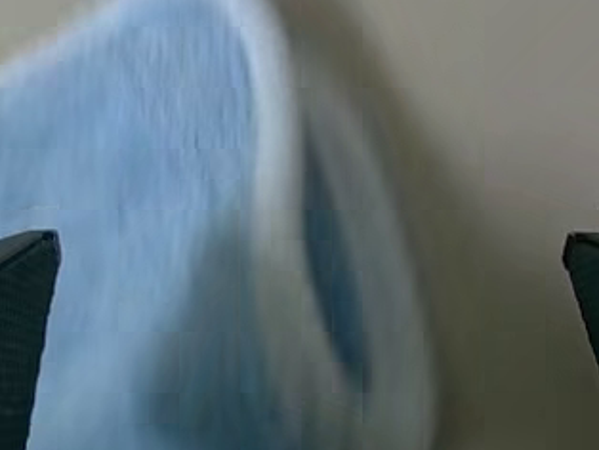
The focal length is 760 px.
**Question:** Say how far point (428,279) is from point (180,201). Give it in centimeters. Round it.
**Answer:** 4 centimetres.

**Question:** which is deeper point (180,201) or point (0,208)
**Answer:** Point (0,208).

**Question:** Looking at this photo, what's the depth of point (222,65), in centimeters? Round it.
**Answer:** 13 centimetres.

